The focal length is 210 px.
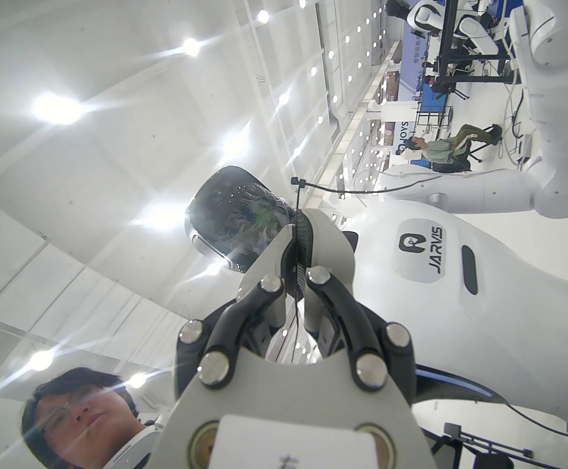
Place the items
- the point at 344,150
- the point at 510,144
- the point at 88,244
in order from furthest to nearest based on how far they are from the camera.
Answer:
the point at 344,150 → the point at 88,244 → the point at 510,144

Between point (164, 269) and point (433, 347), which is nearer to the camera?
point (433, 347)

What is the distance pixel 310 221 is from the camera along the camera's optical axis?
0.105 meters

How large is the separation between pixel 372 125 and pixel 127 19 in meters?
5.876

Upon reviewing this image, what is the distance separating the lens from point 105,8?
78.97 inches

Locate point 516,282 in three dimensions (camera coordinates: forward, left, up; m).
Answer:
(0.255, -0.298, -0.075)

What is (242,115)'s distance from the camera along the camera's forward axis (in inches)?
135.64

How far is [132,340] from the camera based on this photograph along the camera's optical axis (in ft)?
9.562

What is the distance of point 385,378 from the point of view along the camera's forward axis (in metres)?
0.056

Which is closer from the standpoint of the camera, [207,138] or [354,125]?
[207,138]

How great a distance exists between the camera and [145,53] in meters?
2.420

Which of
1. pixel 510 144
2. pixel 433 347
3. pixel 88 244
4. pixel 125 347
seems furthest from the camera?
pixel 125 347

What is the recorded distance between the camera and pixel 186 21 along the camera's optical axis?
2.471m

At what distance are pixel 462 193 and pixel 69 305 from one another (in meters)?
3.748

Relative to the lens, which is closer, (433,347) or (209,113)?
(433,347)

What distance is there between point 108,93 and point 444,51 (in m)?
3.119

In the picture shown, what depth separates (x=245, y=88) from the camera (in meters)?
3.346

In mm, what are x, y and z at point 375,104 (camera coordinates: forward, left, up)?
(6039, -2585, 3468)

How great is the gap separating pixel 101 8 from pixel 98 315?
363.2cm

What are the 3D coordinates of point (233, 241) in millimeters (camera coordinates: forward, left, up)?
(341, 83, -27)

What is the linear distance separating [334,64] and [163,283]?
234.56 inches

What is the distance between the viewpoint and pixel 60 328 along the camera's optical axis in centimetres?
234.6

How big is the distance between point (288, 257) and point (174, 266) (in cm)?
370.1
